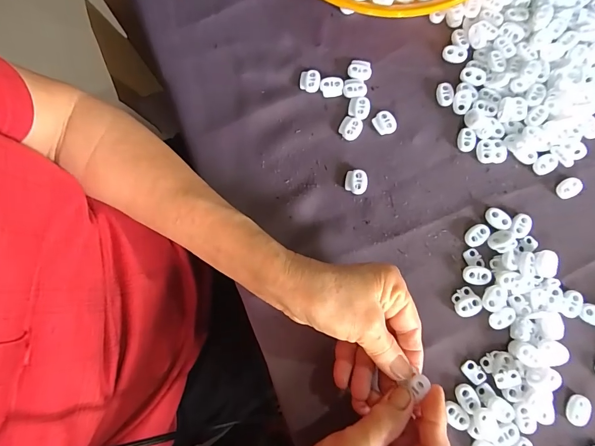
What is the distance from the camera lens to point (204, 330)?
355 millimetres

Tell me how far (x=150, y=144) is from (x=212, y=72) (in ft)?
0.404

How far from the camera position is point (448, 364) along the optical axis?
0.285m

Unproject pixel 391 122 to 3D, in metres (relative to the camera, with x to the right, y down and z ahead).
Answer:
(0.087, -0.092, 0.327)

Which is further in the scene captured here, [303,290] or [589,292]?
[589,292]

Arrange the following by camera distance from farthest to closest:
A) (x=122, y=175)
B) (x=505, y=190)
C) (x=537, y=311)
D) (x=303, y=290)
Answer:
(x=505, y=190)
(x=537, y=311)
(x=122, y=175)
(x=303, y=290)

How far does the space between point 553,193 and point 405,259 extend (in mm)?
148

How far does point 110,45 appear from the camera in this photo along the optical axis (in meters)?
0.679

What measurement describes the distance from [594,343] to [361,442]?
0.212 metres

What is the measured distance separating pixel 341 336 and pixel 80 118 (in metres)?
0.241

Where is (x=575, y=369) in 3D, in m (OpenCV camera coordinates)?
(0.220, 0.116, 0.280)

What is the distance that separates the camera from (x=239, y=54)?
0.354 metres

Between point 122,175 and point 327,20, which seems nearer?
point 122,175

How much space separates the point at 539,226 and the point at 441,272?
0.097 meters

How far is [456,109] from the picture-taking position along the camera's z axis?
0.331 meters

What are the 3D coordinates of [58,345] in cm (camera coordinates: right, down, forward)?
(-15.8, 8.2, 24.2)

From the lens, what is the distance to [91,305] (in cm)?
26.4

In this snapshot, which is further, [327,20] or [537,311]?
[327,20]

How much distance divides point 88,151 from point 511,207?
343 millimetres

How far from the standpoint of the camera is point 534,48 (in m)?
0.330

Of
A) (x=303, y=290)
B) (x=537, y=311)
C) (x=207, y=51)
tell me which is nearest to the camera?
(x=303, y=290)

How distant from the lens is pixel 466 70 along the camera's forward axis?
33.4 cm

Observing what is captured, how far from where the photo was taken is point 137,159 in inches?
10.26
